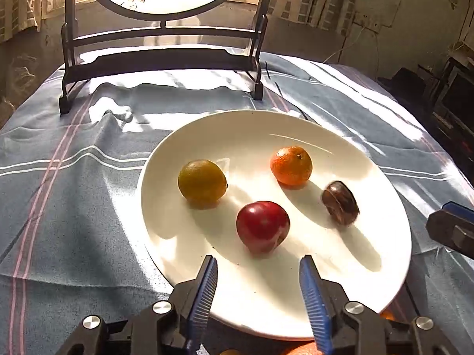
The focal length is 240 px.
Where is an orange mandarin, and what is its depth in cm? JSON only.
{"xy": [291, 165], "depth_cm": 23.2}
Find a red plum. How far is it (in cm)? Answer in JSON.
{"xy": [262, 226], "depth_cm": 16.5}
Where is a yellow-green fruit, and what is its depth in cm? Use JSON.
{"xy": [202, 182], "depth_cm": 19.2}
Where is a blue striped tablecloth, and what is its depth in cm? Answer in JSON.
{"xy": [64, 200], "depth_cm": 17.8}
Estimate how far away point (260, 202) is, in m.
0.173
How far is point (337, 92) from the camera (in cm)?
51.5
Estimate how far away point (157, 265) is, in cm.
13.9
